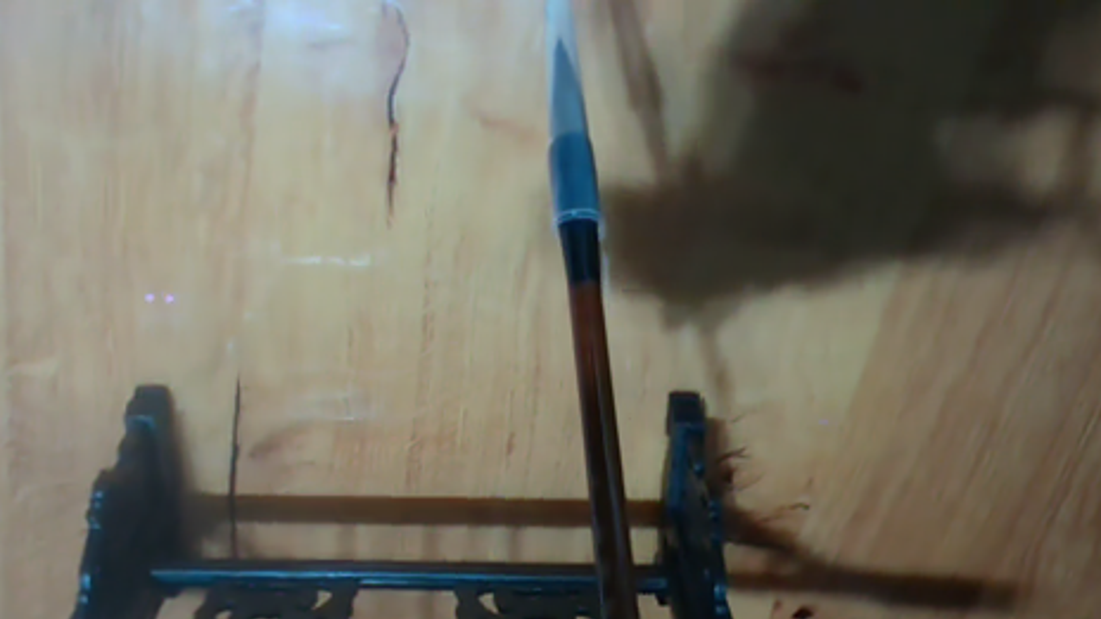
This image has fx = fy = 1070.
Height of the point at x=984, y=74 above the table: 0.000 m.
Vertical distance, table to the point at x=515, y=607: 0.094 m.
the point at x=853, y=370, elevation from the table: 0.000 m.
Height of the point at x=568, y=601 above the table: 0.088 m.
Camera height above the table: 0.439 m.
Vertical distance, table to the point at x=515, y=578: 0.076 m.
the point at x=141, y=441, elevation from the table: 0.033 m.
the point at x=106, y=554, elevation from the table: 0.094 m.
